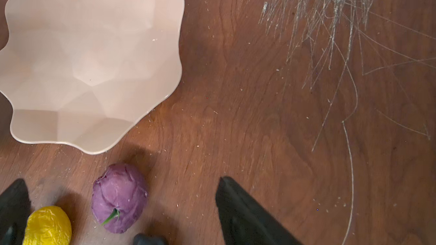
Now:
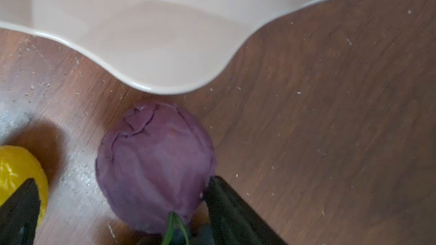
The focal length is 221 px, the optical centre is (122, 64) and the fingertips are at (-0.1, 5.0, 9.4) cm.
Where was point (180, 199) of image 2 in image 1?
[117, 201]
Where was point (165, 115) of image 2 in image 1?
[114, 167]
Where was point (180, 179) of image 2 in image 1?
[117, 193]
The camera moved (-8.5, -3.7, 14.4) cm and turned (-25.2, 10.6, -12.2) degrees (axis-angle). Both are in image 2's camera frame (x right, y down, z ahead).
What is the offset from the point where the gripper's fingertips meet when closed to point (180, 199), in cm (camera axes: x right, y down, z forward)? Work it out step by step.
Same point in image 1: (117, 201)
Lens distortion: small
Without the rotation = (117, 201) rotated by (25.2, -10.6, 12.2) degrees = (63, 84)
Shift in x = 63 − 180 = -117 px
Pixels from centre = 63 − 122 = -59 px
Depth = (focal length × move right − pixels from centre × move ahead) ÷ shift = (221 × (-8.5) − (-59) × 14.4) ÷ (-117) = (-1878.5 − (-849.6)) ÷ (-117) = -1028.9 ÷ (-117) = 8.8 cm
Right of the camera ≈ 2.3 cm
Down from the camera ≈ 5.0 cm
Offset = (right, down, depth) − fingertips = (2.3, 5.0, 8.8) − (-0.1, 5.0, 9.4) = (2.4, 0.0, -0.6) cm
Would closing now pinch that exact spot? maybe
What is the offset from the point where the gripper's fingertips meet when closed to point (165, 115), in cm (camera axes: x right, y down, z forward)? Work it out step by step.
Same point in image 1: (114, 167)
Lens distortion: small
Without the rotation = (114, 167) rotated by (25.2, -10.6, 12.2) degrees = (64, 57)
Shift in x = 64 − 165 = -101 px
Pixels from centre = 64 − 122 = -58 px
Depth = (focal length × move right − pixels from centre × move ahead) ÷ shift = (221 × (-8.5) − (-58) × 14.4) ÷ (-101) = (-1878.5 − (-835.2)) ÷ (-101) = -1043.3 ÷ (-101) = 10.3 cm
Right of the camera ≈ 2.0 cm
Down from the camera ≈ 2.2 cm
Offset = (right, down, depth) − fingertips = (2.0, 2.2, 10.3) − (-0.1, 5.0, 9.4) = (2.1, -2.8, 0.9) cm
Would closing now pinch that exact spot? no
